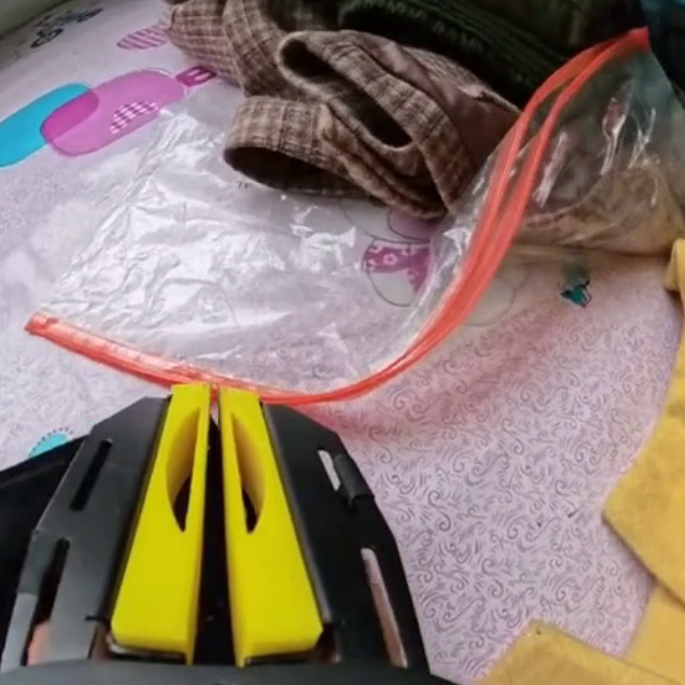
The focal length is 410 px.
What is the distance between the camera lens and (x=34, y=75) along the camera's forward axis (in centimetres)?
45.1

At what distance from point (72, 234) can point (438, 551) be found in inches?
13.70

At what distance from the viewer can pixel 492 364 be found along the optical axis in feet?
0.81

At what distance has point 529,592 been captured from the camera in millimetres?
189

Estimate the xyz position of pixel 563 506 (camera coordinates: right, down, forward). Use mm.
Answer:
(128, 85, 211)

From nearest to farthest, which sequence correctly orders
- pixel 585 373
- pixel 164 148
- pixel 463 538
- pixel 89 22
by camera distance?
1. pixel 463 538
2. pixel 585 373
3. pixel 164 148
4. pixel 89 22

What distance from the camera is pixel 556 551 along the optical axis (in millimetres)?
200

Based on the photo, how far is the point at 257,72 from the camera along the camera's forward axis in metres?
0.31

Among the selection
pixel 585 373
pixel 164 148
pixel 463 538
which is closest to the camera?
pixel 463 538

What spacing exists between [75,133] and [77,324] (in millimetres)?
266

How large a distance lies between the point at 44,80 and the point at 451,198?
0.60 metres

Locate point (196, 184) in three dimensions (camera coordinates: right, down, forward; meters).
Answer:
(-0.111, -0.130, 0.310)

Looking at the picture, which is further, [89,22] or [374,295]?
[89,22]

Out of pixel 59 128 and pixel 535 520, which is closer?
pixel 535 520

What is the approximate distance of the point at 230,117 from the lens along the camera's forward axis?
356 mm

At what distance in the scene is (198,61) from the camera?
381mm

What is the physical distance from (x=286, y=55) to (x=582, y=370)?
10.10 inches

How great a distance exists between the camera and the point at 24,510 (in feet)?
0.58

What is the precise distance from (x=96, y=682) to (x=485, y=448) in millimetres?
220

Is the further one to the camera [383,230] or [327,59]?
[383,230]

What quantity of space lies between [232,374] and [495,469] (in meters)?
0.16

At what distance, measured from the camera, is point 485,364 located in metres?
0.25

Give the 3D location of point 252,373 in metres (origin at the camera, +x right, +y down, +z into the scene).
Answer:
(-0.052, 0.018, 0.238)
